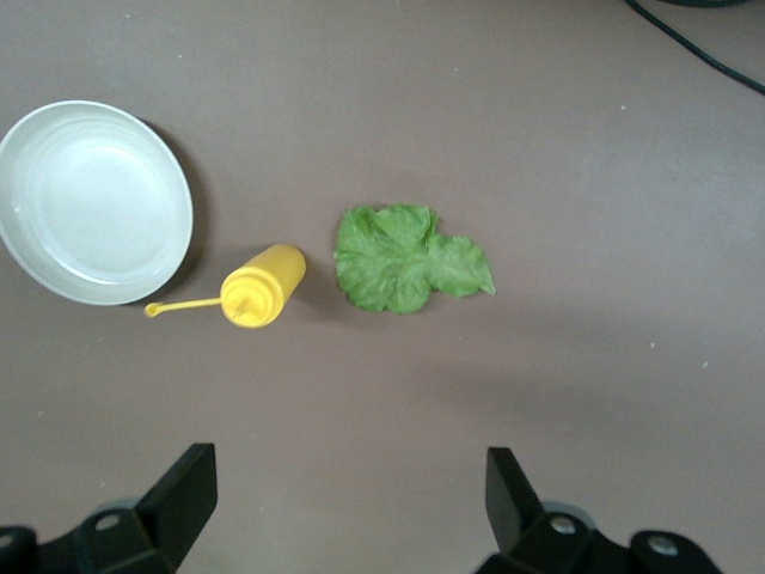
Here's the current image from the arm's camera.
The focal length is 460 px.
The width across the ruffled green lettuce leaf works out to 10.6cm.
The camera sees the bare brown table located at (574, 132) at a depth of 45.4cm.
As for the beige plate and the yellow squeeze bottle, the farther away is the beige plate.
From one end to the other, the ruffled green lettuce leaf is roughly 15.4cm.
